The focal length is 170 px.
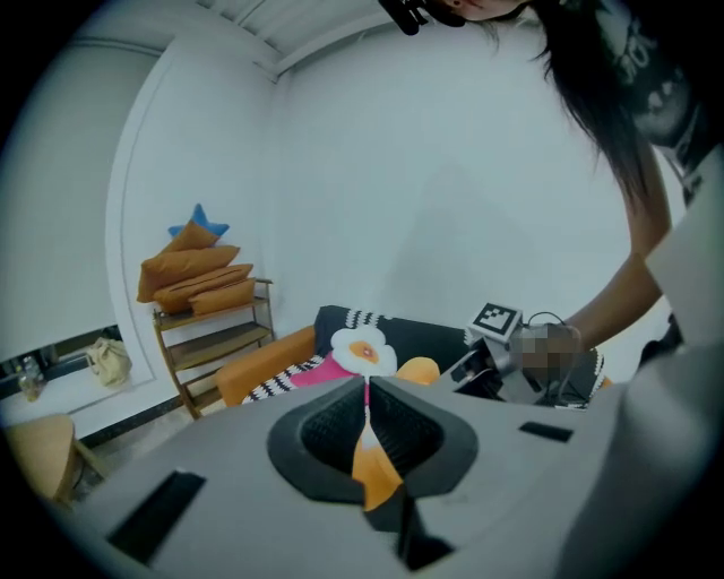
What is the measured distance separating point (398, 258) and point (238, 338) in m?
1.096

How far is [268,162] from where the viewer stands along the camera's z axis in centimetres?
101.9

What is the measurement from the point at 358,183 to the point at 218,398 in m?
1.483

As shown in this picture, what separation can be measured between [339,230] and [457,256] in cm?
63.1

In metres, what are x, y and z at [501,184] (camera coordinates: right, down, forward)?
(0.604, -0.471, 0.554)

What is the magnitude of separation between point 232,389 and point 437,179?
125.7 centimetres

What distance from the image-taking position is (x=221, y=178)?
2.643 feet

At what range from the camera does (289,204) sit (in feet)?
3.450

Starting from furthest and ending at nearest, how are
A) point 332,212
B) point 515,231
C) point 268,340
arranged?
1. point 268,340
2. point 332,212
3. point 515,231

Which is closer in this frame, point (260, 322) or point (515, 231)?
point (515, 231)

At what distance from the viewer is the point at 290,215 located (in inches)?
41.95

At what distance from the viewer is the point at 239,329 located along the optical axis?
1042mm

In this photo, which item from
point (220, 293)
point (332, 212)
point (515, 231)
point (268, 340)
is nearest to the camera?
point (515, 231)

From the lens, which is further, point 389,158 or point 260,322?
point 260,322

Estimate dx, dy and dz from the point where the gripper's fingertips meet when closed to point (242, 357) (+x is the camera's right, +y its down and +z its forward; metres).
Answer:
(-0.525, 0.229, 0.502)

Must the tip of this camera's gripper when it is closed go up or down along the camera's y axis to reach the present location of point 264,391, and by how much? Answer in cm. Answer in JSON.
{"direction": "down", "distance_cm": 37.3}

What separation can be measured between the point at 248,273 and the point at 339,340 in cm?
67.7

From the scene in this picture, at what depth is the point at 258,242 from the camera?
1.140m

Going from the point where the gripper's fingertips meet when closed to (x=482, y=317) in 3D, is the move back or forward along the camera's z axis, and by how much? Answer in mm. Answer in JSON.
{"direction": "forward", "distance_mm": 116}

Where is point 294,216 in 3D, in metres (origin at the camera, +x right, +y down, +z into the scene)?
(-0.466, -0.509, 1.049)

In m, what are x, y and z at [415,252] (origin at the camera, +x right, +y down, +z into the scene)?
(0.247, -0.187, 0.782)

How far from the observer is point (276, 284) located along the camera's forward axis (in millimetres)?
1235

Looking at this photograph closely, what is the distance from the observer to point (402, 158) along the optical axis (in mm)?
716

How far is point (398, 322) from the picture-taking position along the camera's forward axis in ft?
2.720

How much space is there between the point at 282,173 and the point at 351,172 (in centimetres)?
60.1

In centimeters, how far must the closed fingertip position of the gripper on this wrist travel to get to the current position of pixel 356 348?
61.6

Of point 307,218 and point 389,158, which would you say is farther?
point 307,218
